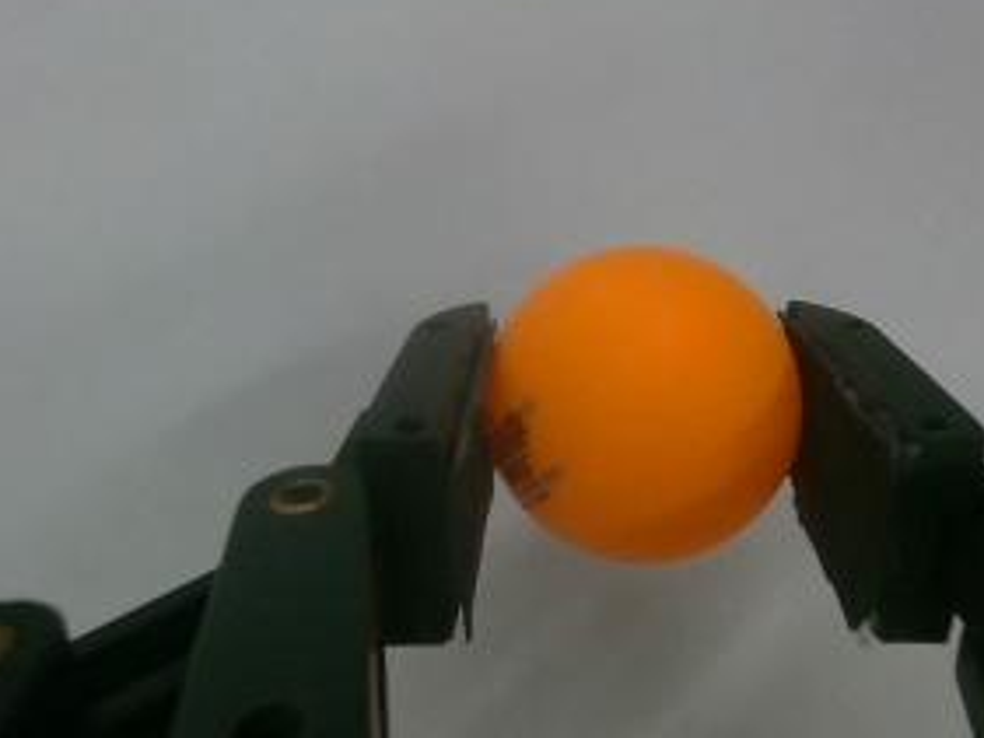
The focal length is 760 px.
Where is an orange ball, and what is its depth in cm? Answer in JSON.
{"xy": [642, 382], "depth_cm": 7.0}
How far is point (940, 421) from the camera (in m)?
0.069
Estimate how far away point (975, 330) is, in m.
0.184
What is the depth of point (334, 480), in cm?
6.9
